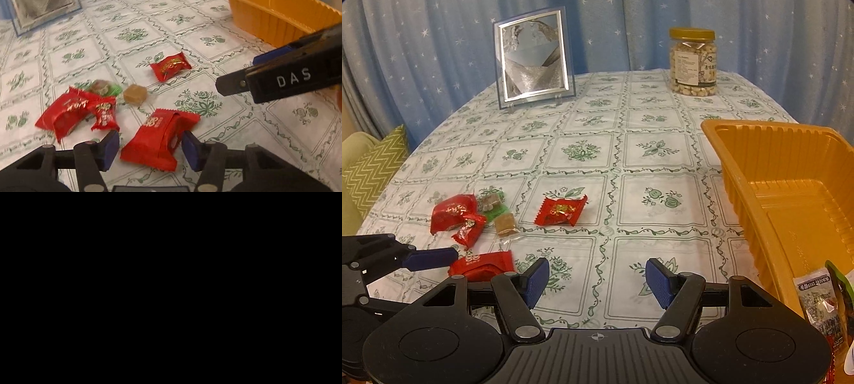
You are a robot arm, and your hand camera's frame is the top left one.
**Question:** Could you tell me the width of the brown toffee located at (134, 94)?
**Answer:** 2.6 cm

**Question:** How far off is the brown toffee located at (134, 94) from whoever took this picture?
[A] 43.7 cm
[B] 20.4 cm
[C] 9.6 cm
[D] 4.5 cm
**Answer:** [B]

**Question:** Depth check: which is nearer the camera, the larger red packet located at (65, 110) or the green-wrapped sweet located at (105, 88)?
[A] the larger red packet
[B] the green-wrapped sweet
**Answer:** [A]

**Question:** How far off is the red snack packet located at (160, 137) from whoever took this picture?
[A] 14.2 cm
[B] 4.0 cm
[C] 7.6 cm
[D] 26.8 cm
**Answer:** [A]

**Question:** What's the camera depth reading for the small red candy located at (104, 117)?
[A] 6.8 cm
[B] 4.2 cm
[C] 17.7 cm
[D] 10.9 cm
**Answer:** [C]

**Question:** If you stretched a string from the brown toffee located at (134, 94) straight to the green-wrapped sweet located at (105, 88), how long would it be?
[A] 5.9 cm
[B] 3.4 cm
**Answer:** [B]

